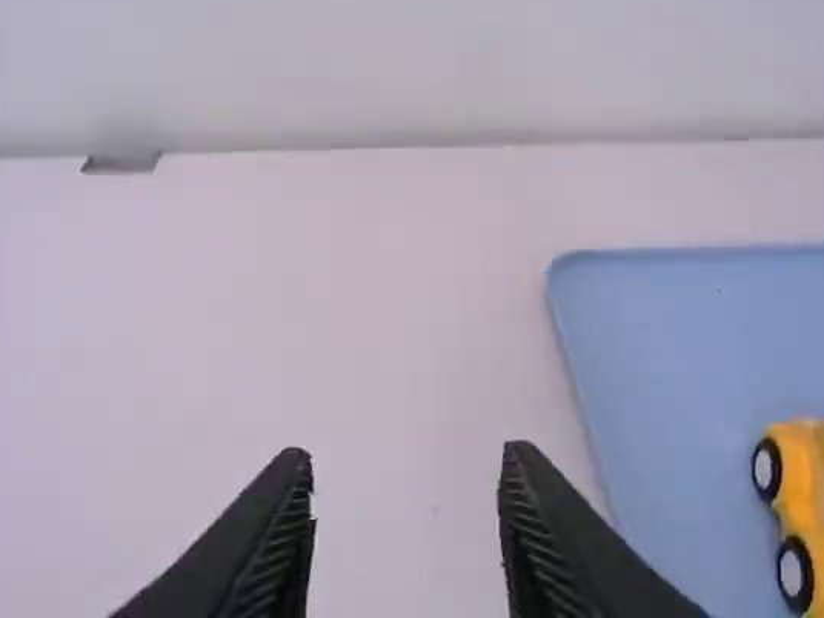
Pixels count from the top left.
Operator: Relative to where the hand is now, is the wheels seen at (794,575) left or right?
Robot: right
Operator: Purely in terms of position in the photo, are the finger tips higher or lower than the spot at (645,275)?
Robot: lower
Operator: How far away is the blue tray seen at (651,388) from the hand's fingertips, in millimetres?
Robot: 291
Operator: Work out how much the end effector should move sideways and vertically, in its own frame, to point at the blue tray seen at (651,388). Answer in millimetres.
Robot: 139 to the right, 147 down
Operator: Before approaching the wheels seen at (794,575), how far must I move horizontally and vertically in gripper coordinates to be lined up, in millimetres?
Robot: 162 to the right, 158 down
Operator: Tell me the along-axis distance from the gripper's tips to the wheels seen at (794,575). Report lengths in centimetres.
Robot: 9.8
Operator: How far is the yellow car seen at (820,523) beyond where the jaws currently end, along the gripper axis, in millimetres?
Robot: 105
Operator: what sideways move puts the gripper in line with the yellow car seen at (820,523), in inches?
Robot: 6.7 to the right
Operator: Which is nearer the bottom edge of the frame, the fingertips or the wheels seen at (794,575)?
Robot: the wheels seen at (794,575)
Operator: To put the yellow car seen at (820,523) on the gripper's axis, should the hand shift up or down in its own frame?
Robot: down
